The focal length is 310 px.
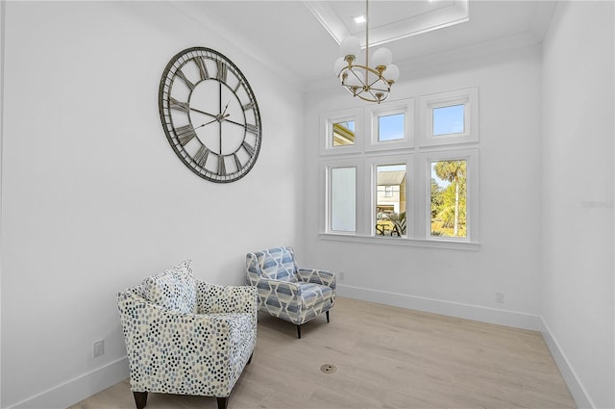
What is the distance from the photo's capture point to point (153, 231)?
2650 millimetres

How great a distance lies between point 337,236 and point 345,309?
3.46ft

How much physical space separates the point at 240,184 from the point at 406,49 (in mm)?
2581

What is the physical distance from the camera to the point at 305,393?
2.24m

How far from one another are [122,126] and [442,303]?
389cm

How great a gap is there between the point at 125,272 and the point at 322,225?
2.83 meters

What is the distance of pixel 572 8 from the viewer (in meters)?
2.32

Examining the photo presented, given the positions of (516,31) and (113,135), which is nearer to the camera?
(113,135)

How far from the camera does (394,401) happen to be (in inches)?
84.3

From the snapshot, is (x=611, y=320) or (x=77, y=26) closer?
(x=611, y=320)

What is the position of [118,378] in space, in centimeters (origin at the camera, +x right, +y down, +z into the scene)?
(-145, 133, 237)

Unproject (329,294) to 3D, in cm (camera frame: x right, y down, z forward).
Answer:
(24, 101, 346)

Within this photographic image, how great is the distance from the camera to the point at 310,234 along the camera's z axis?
189 inches

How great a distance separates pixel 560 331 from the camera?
2588 millimetres

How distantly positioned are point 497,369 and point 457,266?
1384 mm

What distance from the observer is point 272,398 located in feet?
7.12

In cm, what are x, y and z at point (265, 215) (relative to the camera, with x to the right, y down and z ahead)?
(-54, 14, 401)

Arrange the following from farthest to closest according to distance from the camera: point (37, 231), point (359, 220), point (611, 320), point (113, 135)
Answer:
point (359, 220) → point (113, 135) → point (37, 231) → point (611, 320)

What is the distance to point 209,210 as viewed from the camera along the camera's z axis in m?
3.20

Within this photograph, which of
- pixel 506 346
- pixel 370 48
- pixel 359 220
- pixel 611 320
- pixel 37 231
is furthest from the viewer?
pixel 359 220

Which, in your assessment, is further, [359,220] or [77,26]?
[359,220]

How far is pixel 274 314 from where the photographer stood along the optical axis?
10.7ft

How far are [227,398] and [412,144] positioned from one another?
343cm
